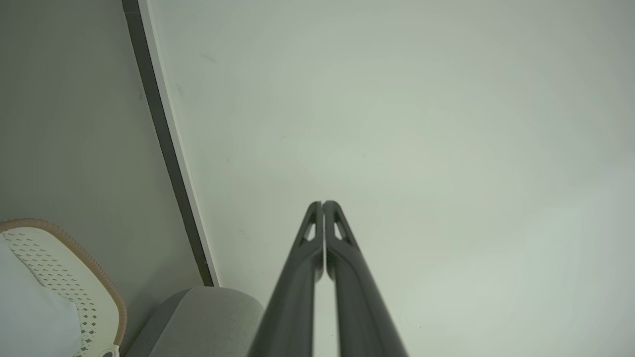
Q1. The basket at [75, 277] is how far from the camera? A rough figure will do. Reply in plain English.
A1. Estimated at 37 centimetres.

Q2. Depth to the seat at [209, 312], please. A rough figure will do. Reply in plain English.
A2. 65 centimetres or so.

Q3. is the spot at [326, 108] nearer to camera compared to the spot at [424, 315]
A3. yes

